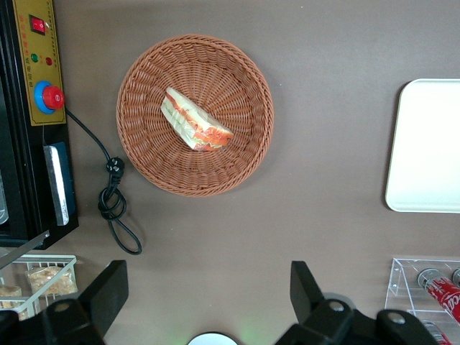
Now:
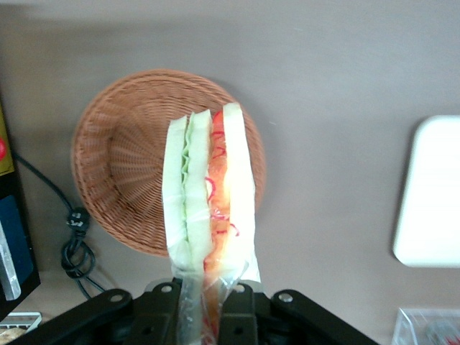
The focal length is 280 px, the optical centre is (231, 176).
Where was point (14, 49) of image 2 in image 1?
[75, 23]
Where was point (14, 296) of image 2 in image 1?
[63, 222]
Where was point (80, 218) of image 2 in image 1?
[117, 164]
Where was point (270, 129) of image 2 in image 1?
[278, 89]
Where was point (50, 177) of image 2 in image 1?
[94, 131]
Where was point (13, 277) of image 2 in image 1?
[63, 204]
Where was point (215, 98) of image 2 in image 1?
[235, 57]
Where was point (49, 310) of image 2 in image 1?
[83, 253]
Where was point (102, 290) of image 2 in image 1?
[130, 233]
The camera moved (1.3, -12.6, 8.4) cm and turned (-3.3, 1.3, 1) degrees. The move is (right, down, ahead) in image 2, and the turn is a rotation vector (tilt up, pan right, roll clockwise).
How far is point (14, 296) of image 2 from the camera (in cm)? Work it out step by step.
Match in image 1: (63, 222)
Lens distortion: small
Without the rotation = (63, 222) rotated by (3.3, -1.3, -1) degrees = (56, 209)
Disparity in y = 209 - 296 = -87 px
Pixels from centre = 209 - 176 = 33 px
Depth = (focal length · move down - pixels from centre · move ahead) / disparity = (280 · (-12.6) - 33 · 8.4) / (-87) = (-3528 - 277.2) / (-87) = -3805.2 / (-87) = 43.7 cm
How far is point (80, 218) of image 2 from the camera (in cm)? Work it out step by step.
Match in image 1: (117, 164)
Lens distortion: small
Without the rotation = (117, 164) rotated by (3.3, -1.3, -1) degrees = (109, 150)
Disparity in y = 150 - 218 = -68 px
Pixels from centre = 150 - 176 = -26 px
Depth = (focal length · move down - pixels from centre · move ahead) / disparity = (280 · (-12.6) - (-26) · 8.4) / (-68) = (-3528 - (-218.4)) / (-68) = -3309.6 / (-68) = 48.7 cm
